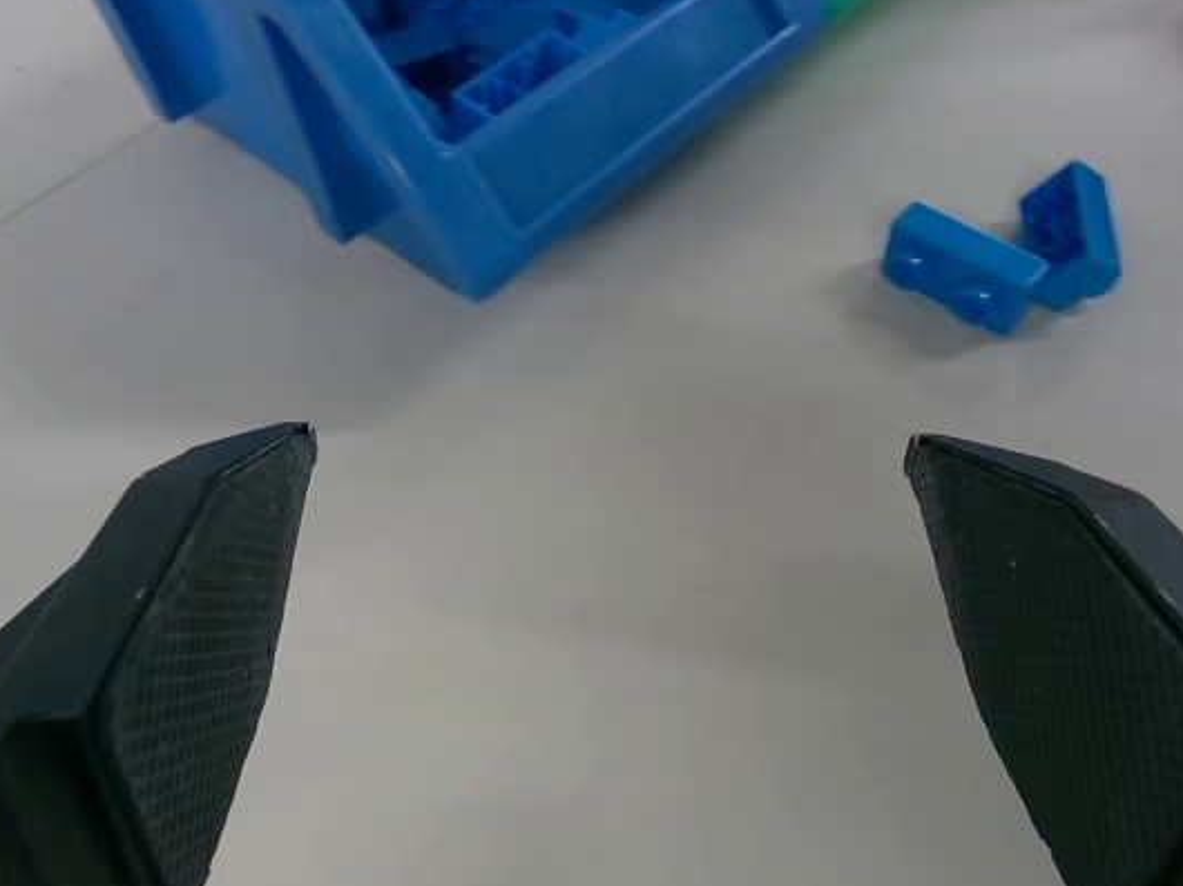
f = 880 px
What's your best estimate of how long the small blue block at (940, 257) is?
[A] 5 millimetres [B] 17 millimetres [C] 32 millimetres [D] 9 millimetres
C
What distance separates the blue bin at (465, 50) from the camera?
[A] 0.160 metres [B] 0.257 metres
B
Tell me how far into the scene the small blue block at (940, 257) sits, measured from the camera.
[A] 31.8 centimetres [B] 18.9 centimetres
B
